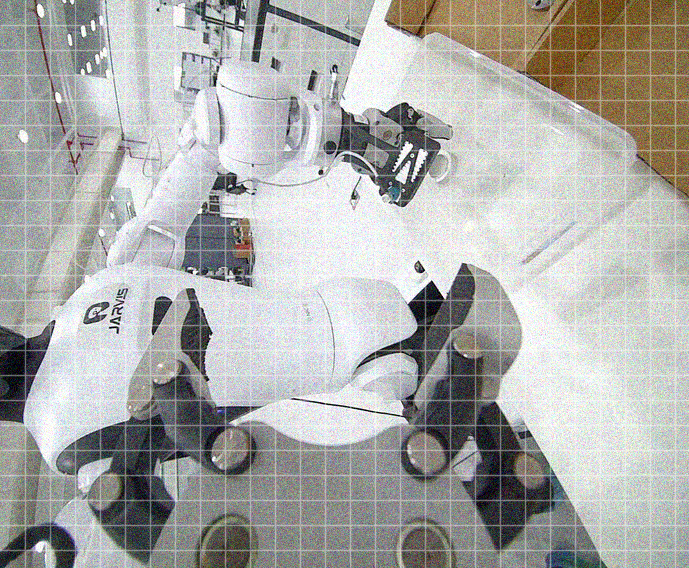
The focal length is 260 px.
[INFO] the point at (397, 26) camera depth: 425 mm.
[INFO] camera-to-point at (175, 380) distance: 75 mm.
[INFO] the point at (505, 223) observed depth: 326 mm.
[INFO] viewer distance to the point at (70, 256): 3983 mm.
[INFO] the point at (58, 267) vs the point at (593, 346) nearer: The point at (593, 346).
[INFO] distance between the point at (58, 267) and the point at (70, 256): 224 mm.
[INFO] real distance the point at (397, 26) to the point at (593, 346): 565 mm.
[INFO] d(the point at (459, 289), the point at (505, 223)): 300 mm.
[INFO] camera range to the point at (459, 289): 98 mm.
